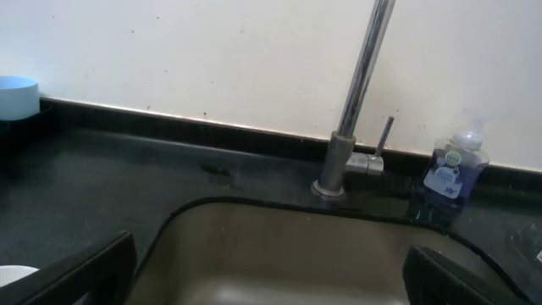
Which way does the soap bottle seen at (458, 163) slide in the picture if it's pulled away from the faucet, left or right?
right
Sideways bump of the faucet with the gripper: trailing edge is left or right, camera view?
left
